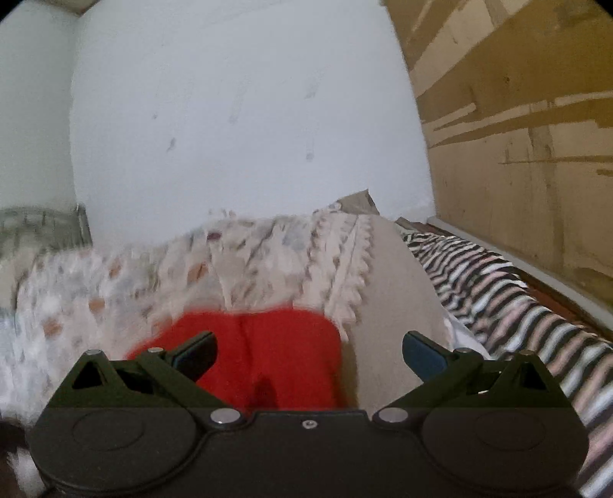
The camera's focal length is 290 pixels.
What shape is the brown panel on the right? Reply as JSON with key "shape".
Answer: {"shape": "flat"}
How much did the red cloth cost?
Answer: I can't tell the red cloth's price from the photo.
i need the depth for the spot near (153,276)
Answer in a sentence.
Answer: In this image, the depth of the spot near (153,276) is roughly 25.0in.
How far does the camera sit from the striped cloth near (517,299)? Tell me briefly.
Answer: The depth of the striped cloth near (517,299) is 12.5in.
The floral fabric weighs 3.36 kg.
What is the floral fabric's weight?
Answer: The floral fabric weighs 3.36 kg.
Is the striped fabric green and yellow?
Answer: No, the striped fabric is black and white.
